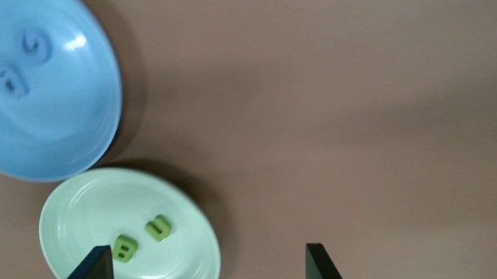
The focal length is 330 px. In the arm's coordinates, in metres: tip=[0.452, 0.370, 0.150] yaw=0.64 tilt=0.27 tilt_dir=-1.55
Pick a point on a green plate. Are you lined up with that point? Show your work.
Green plate: pixel (161, 237)
Spot straight below the gripper: (244, 139)
Offset right in the image ≈ -0.087 m
Offset up in the image ≈ -0.110 m
Image right, in the arm's axes = (cos(yaw), sin(yaw)) = (cos(0.64), sin(0.64)) = (0.802, 0.597)
Image up, in the arm's axes = (-sin(yaw), cos(yaw)) = (-0.597, 0.802)
Move = offset right × image right + offset up × image up = -0.087 × (0.802, 0.597) + (-0.110) × (-0.597, 0.802) = (-0.004, -0.140) m
Target = tip + move = (0.452, 0.370) + (-0.004, -0.140) = (0.448, 0.230) m
Distance to move = √((-0.004)² + (-0.140)²) = 0.140 m
Lined up (within 0.02 m)? 0.140 ≥ 0.02, so no
